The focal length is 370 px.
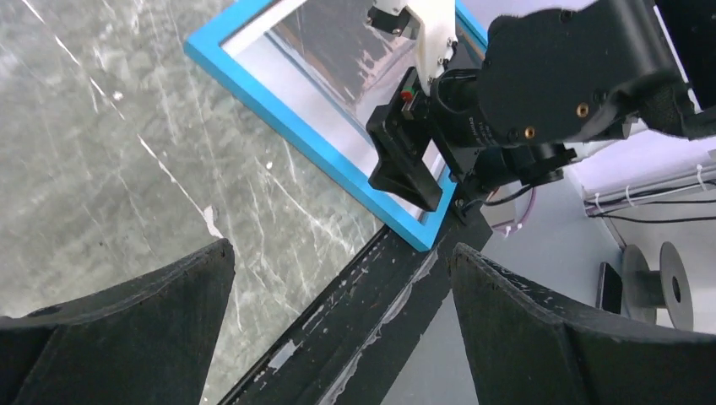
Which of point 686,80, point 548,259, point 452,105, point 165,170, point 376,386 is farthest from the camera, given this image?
point 548,259

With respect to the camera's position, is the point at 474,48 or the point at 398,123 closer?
the point at 398,123

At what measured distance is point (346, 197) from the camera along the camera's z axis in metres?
0.418

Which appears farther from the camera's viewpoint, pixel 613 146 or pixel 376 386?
pixel 613 146

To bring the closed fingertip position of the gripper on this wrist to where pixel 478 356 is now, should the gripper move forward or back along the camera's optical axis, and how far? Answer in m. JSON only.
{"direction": "back", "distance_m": 0.035}

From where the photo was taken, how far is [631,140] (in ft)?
2.244

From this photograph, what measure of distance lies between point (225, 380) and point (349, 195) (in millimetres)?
221

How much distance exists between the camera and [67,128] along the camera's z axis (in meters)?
0.284

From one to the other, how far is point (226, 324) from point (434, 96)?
251 mm

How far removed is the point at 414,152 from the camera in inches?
10.45

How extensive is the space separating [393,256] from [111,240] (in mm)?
283

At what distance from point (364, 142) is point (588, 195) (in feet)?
1.876

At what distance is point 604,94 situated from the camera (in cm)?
14.6

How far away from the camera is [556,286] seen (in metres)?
0.615

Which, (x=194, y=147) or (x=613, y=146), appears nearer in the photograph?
(x=194, y=147)

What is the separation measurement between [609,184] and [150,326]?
34.21 inches

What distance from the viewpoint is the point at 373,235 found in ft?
1.397

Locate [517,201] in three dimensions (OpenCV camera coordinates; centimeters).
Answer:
(26.7, -0.6, 60.7)

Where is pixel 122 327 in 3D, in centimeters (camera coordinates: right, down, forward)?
(-5.0, 2.6, 7.7)

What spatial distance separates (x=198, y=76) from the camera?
0.355 m

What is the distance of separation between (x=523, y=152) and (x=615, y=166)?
1.283 ft

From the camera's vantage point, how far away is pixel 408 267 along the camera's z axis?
17.45 inches

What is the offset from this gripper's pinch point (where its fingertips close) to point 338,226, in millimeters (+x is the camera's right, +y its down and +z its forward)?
(-15, 6, 253)

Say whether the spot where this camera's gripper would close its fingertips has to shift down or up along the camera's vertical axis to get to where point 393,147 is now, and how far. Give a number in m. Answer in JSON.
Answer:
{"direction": "up", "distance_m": 0.057}

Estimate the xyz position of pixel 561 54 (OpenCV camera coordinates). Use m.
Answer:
(0.086, -0.063, 0.152)

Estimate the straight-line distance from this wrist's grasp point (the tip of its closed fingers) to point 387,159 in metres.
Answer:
0.141

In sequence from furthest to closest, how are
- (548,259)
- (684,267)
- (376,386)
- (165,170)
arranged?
(684,267), (548,259), (376,386), (165,170)
